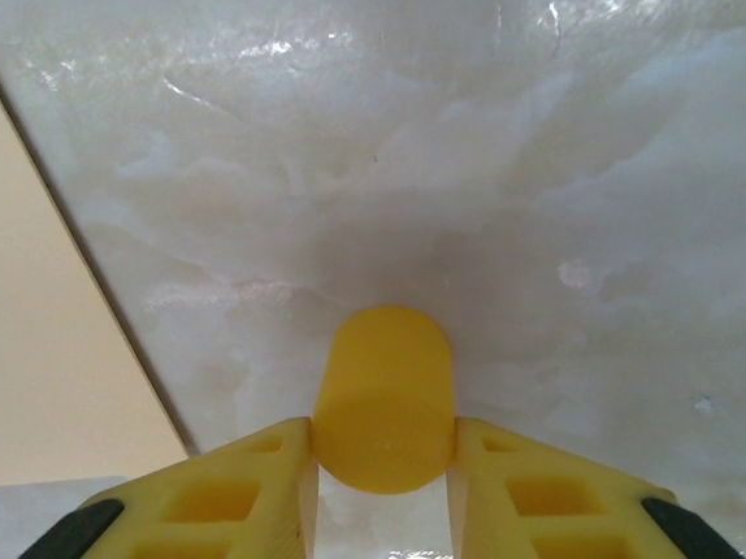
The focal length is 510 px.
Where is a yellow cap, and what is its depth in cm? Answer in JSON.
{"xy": [385, 416], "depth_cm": 8.5}
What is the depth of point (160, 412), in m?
0.119
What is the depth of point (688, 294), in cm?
9.5
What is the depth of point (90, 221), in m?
0.099
